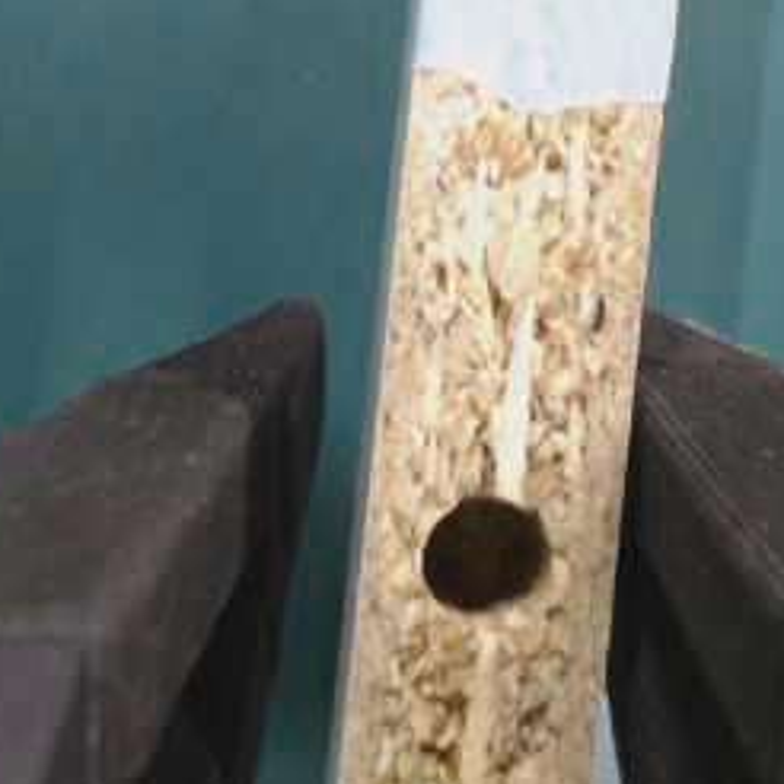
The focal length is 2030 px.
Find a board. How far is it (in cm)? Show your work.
Location: (524, 199)
Opposite edges: (392, 234), (649, 256)
Apparent size = √((649 − 392)² + (256 − 234)²) = 258 px
Actual size ≈ 1.6 cm
Depth = focal length × actual size ÷ apparent size = 2030 × 1.6 ÷ 258 = 12.6 cm
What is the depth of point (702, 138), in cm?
16.2
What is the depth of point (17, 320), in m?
0.158
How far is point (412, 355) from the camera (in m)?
0.127
